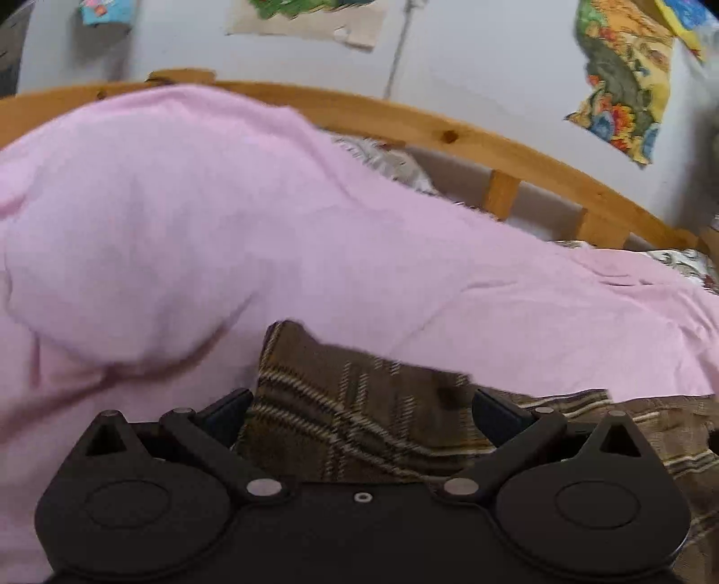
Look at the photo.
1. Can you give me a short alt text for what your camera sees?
A gripper in front of brown plaid cloth and a large pink fabric, with a curved wooden rail behind them.
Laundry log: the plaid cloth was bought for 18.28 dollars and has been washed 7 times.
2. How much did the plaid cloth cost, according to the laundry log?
18.28 dollars
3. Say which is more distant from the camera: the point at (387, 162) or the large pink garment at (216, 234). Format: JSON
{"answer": "point at (387, 162)"}
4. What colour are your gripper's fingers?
My gripper's fingers are black.
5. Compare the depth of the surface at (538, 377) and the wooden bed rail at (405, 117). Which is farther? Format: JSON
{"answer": "wooden bed rail at (405, 117)"}
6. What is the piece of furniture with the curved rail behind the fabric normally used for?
Sleeping or resting
